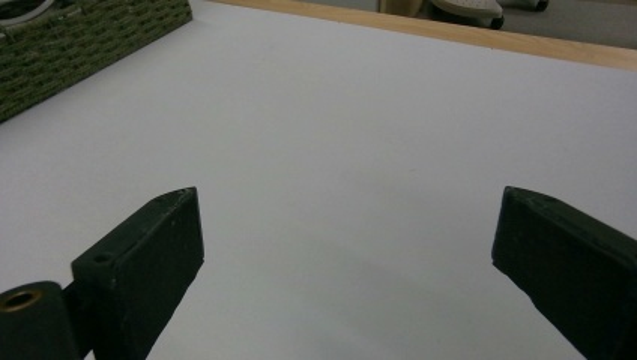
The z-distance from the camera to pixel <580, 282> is 0.071 m.
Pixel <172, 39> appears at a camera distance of 0.462 m.
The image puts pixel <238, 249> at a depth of 0.220 m.
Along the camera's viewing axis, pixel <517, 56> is 0.352 m out.
